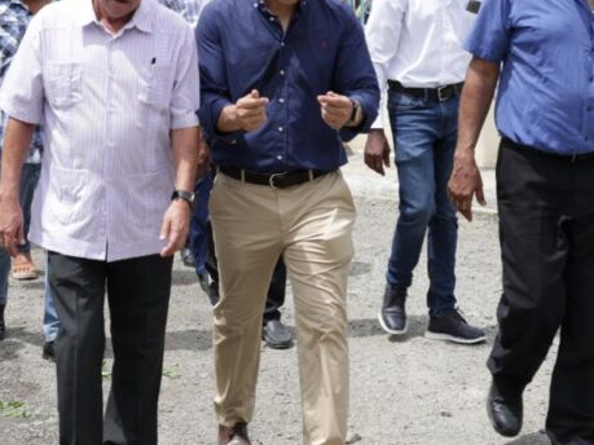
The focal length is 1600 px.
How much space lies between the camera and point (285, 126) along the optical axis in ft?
17.7

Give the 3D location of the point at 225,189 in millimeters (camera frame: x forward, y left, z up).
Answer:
(5525, 246, 114)

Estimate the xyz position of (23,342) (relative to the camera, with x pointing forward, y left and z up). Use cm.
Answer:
(772, 132, -58)

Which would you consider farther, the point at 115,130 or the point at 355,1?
the point at 355,1

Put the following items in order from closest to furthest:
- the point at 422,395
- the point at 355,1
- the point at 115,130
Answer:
1. the point at 115,130
2. the point at 422,395
3. the point at 355,1

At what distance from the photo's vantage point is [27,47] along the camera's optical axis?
523 centimetres

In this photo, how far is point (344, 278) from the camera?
5434mm

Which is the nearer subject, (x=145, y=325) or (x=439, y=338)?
(x=145, y=325)

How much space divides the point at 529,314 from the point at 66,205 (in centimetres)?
166

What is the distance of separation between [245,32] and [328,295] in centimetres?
93

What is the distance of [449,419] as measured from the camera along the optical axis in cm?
633

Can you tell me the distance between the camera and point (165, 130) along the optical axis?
526 cm

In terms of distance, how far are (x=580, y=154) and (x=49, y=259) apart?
6.00 ft

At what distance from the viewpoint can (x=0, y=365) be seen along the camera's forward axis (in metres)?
7.32

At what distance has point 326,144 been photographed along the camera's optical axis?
548cm

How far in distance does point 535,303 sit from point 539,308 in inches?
0.9

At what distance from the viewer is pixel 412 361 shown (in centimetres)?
717

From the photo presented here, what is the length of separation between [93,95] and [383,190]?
253 inches

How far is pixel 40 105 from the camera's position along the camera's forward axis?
17.3 ft

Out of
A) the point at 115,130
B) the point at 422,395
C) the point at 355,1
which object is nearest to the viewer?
the point at 115,130

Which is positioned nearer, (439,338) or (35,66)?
(35,66)

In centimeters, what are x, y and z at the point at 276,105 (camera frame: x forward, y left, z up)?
(540, 7, 40)

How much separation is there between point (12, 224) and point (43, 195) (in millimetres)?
148
